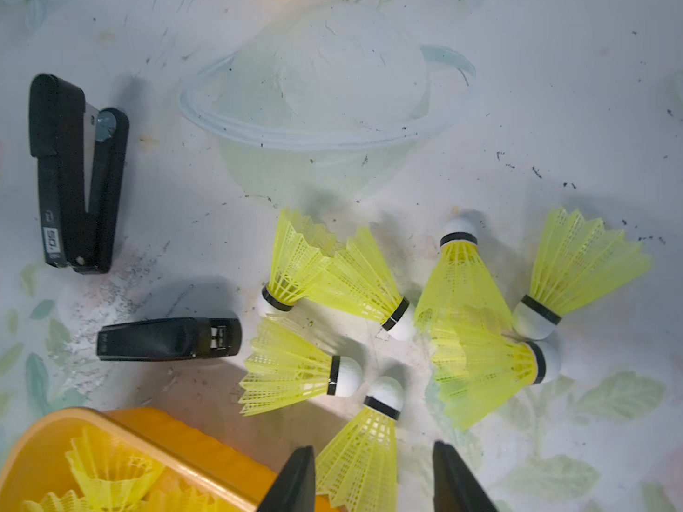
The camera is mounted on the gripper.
Is the black stapler near (77, 134) neither right of the centre nor in the exact middle of the photo? Answer: Yes
If the photo were mistakenly rotated 180 degrees and then flipped top-to-bottom, which side of centre would the black stapler near (77, 134) be on, left or right? Answer: Right
Suppose the wrist-camera picture is spun 180 degrees. Of the black stapler near (77, 134) or the shuttlecock near (356, 466), which ends up closer to the image's top? Answer: The shuttlecock
A curtain is raised over the photo from its bottom edge. Which of the black stapler near (77, 134) or the shuttlecock near (356, 466) gets covered first? Answer: The shuttlecock
